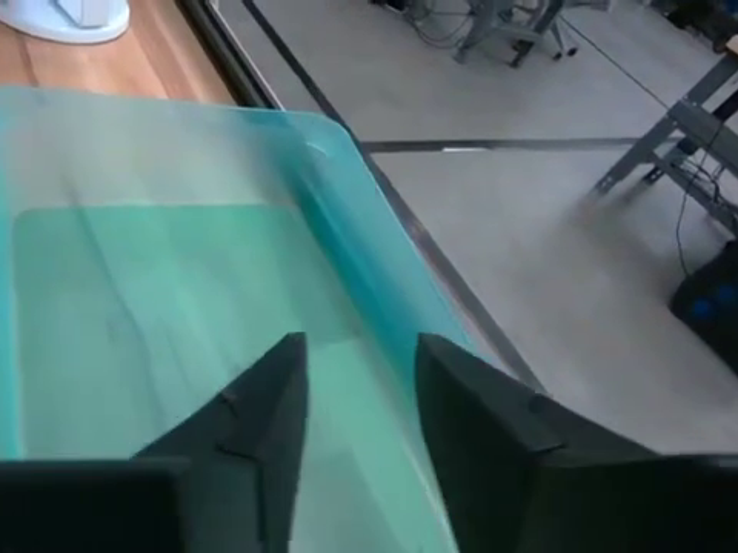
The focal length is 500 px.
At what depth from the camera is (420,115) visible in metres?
2.449

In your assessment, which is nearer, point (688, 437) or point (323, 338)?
point (323, 338)

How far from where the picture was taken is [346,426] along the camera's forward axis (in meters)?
0.252

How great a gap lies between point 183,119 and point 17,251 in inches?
4.18

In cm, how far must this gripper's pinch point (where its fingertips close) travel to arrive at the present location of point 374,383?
17.0

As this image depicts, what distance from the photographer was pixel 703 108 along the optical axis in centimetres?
271.3

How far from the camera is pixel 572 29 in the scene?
436.2 centimetres

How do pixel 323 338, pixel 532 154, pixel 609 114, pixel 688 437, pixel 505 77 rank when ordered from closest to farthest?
pixel 323 338
pixel 688 437
pixel 532 154
pixel 505 77
pixel 609 114

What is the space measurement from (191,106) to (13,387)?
15.7 cm

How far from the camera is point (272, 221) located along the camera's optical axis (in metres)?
0.316

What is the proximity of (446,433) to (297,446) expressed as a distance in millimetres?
26

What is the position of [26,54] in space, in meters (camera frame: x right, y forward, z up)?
(-0.232, 0.316, 0.151)

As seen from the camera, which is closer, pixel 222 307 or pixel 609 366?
pixel 222 307

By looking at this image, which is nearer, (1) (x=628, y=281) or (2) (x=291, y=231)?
(2) (x=291, y=231)

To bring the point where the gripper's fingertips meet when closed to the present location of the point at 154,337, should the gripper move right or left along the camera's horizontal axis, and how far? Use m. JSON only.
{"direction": "left", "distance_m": 0.105}

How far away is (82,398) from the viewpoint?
0.666ft

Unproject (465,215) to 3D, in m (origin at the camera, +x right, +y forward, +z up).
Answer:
(0.386, 2.088, 0.249)

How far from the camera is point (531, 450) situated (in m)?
0.062

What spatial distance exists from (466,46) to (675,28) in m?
3.778

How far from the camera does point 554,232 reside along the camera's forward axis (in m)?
2.316

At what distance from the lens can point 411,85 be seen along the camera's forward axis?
2619 mm

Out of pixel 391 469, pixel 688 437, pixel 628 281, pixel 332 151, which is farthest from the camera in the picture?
pixel 628 281

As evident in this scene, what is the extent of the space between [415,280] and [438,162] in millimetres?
2066

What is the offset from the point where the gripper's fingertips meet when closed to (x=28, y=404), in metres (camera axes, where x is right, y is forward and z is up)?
(-0.140, 0.082, -0.035)

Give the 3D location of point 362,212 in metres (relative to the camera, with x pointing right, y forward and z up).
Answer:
(-0.005, 0.292, 0.037)

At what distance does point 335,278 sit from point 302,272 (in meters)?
0.022

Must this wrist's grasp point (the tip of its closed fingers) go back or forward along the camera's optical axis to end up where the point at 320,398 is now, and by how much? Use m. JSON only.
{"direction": "forward", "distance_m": 0.145}
